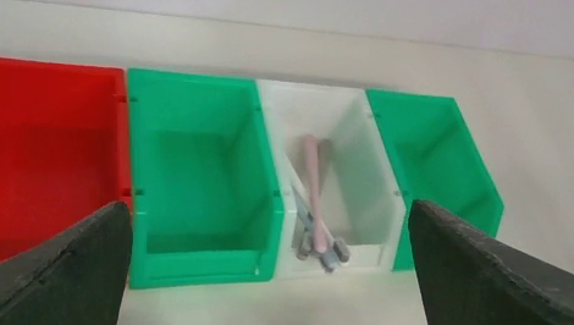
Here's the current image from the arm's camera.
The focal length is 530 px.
Judging by depth only, is the surface at (x=44, y=27) nearer to the viewer than the red bin at (x=37, y=160)?

no

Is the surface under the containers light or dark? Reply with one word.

Light

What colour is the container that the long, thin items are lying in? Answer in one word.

White

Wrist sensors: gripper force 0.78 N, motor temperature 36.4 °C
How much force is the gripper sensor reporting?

The gripper sensor is reporting a force of 0.78 N.

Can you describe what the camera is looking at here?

A row of open plastic bins stands on a pale surface: a red one, a green one, a white one and another green one. The white bin holds a few long, thin items, one of them pinkish, while the others look empty. Dark gripper fingers reach in from the lower left and right corners.

